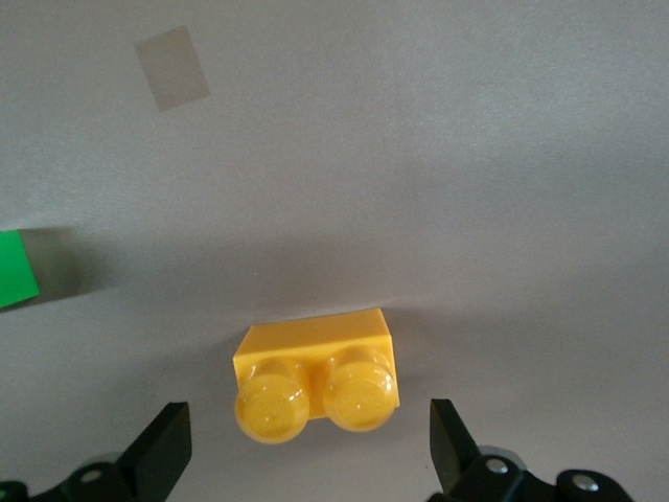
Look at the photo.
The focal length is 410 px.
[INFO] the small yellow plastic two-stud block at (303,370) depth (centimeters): 15.7
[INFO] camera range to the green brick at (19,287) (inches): 6.9
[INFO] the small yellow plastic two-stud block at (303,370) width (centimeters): 5.9
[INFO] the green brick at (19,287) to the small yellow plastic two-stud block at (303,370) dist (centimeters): 13.0
